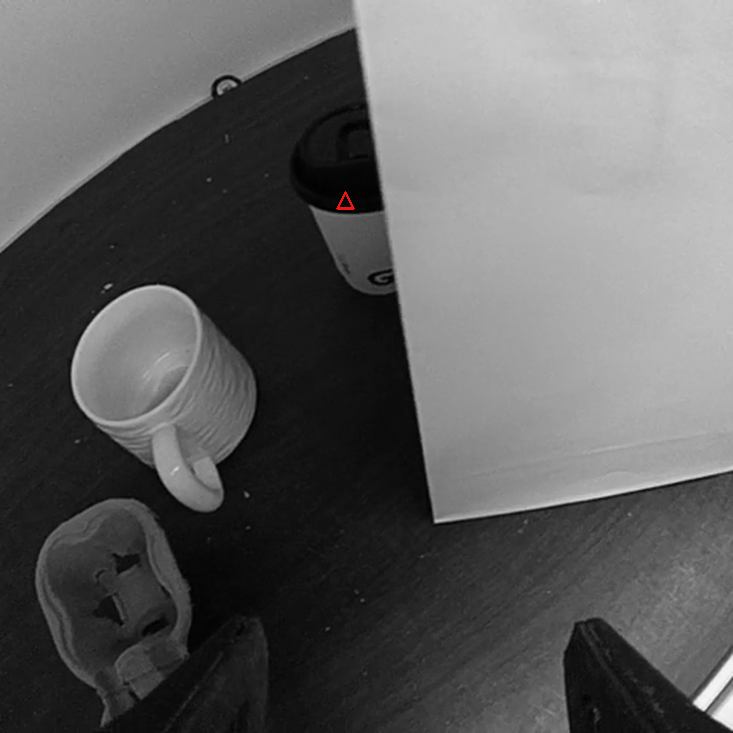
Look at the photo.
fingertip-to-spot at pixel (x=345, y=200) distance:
23.4 cm.
